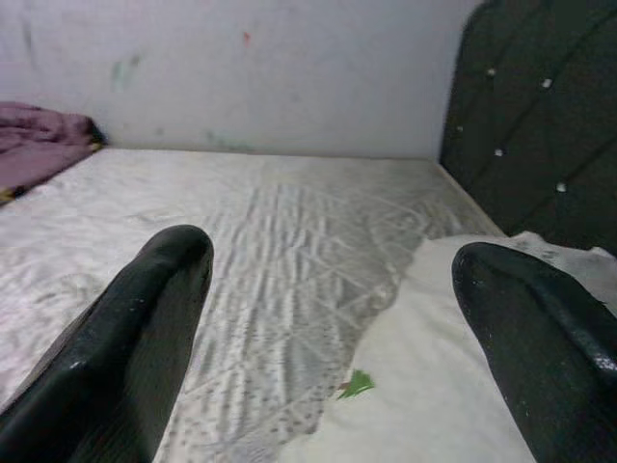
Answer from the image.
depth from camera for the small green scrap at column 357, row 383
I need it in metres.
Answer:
0.424 meters
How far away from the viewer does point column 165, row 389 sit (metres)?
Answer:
0.077 meters
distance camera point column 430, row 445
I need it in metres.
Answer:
0.335 meters
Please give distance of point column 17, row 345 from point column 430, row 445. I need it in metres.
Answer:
0.612 meters
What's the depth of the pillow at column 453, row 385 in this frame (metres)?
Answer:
0.374 meters
